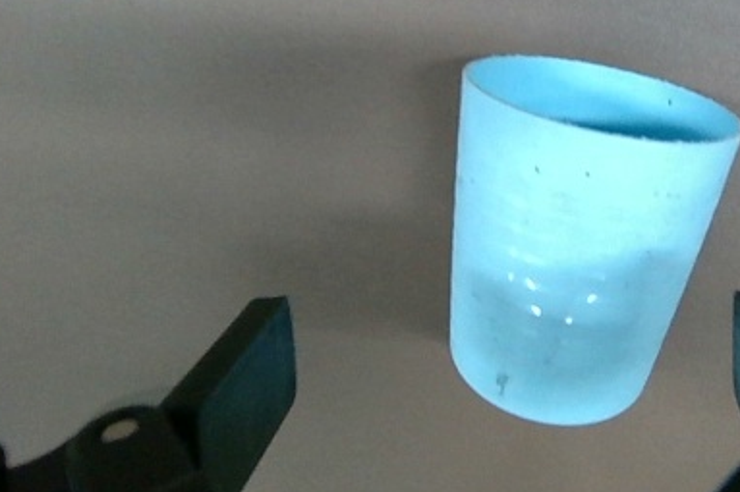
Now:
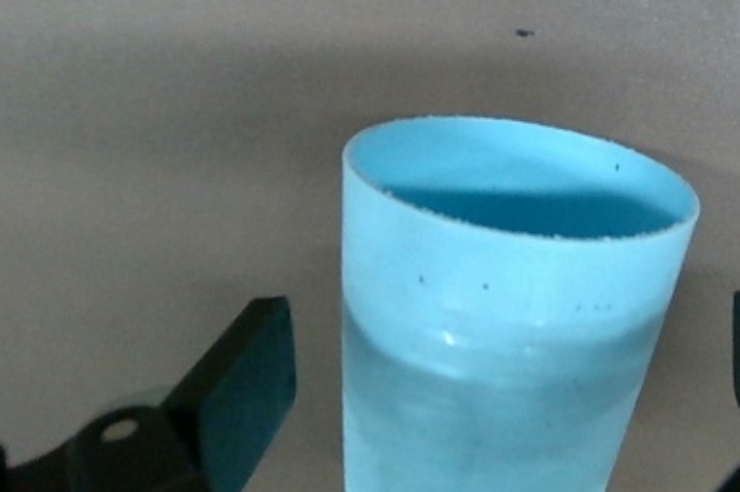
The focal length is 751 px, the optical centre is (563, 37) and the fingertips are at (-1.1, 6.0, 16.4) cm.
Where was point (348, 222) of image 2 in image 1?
[469, 129]
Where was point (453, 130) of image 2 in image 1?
[534, 68]
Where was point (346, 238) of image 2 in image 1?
[465, 143]
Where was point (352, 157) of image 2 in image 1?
[470, 79]
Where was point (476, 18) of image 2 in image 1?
out of view
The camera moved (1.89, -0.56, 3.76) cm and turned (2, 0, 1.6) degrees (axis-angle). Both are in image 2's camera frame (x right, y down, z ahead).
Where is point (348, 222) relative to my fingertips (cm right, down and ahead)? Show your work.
Same point in image 1: (469, 129)
Lens distortion: small
Without the rotation = (469, 129) rotated by (-2, 0, -1.6) degrees = (472, 158)
Shift in x = 472 − 348 = 124 px
Pixels from centre = 472 − 563 = -91 px
Depth = (focal length × move right − pixels from centre × move ahead) / shift = (751 × 1.89 − (-91) × 3.76) / 124 = (1419.39 − (-342.16)) / 124 = 1761.55 / 124 = 14.2 cm
Right of the camera = (x − centre x) × depth / focal length = (348 − 563) × 14.2 / 751 = -4.1 cm
Down from the camera = (y − centre y) × depth / focal length = (222 − 37) × 14.2 / 751 = 3.5 cm
Offset = (right, down, depth) − fingertips = (-4.1, 3.5, 14.2) − (-1.1, 6.0, 16.4) = (-3.0, -2.5, -2.2) cm
If I closed now, would that point be between the fingertips? no
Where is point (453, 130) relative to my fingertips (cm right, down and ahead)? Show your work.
Same point in image 1: (534, 68)
Lens distortion: small
Without the rotation = (534, 68) rotated by (-2, 0, -1.6) degrees = (535, 95)
Shift in x = 535 − 453 = 82 px
Pixels from centre = 535 − 563 = -28 px
Depth = (focal length × move right − pixels from centre × move ahead) / shift = (751 × 1.89 − (-28) × 3.76) / 82 = (1419.39 − (-105.28)) / 82 = 1524.67 / 82 = 18.6 cm
Right of the camera = (x − centre x) × depth / focal length = (453 − 563) × 18.6 / 751 = -2.7 cm
Down from the camera = (y − centre y) × depth / focal length = (130 − 37) × 18.6 / 751 = 2.3 cm
Offset = (right, down, depth) − fingertips = (-2.7, 2.3, 18.6) − (-1.1, 6.0, 16.4) = (-1.6, -3.7, 2.2) cm
If I closed now, would that point be between the fingertips? no
